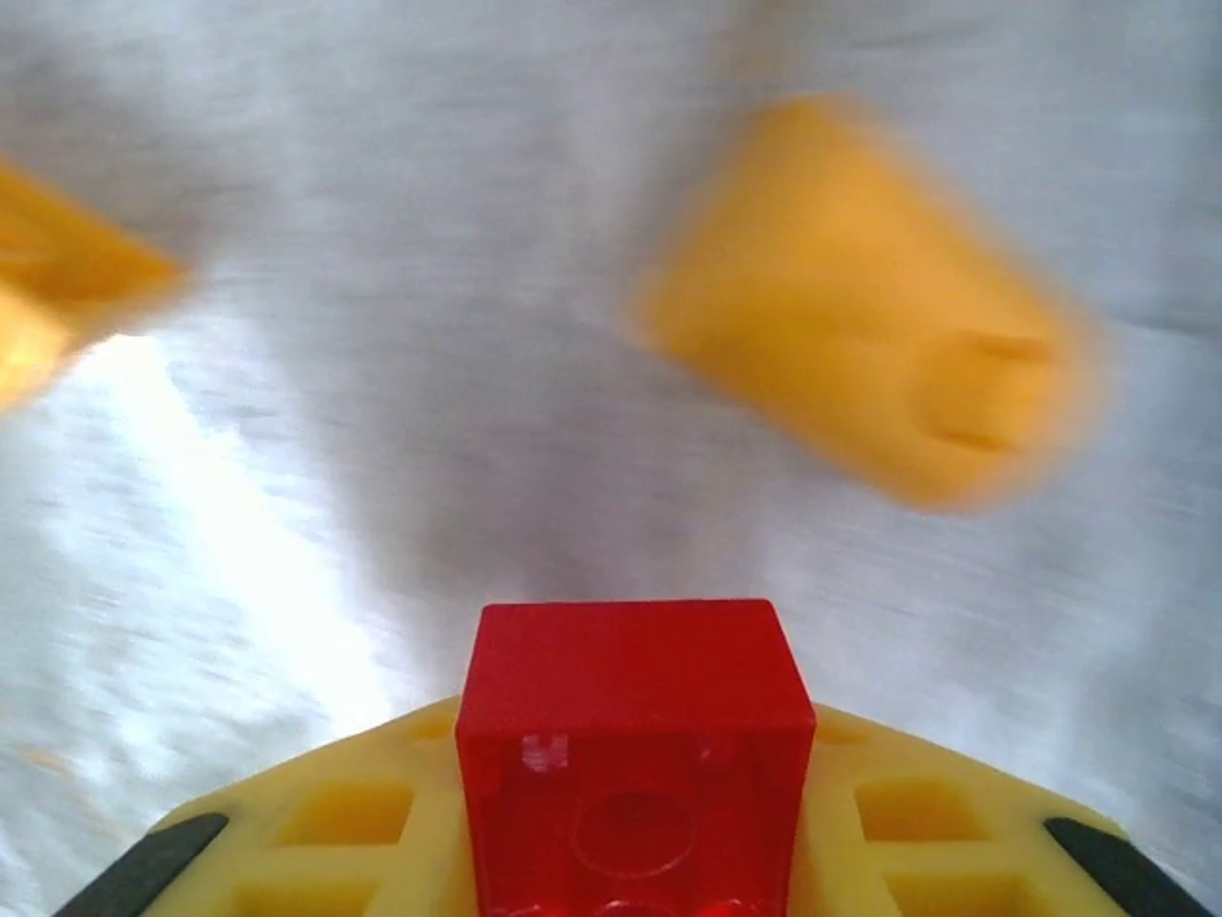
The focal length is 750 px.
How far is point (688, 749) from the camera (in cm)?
6.6
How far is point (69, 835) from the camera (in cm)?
11.0
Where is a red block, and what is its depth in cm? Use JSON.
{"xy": [634, 734], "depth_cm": 6.4}
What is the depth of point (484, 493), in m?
0.106
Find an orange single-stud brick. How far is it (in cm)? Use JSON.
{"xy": [825, 287], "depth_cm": 7.5}
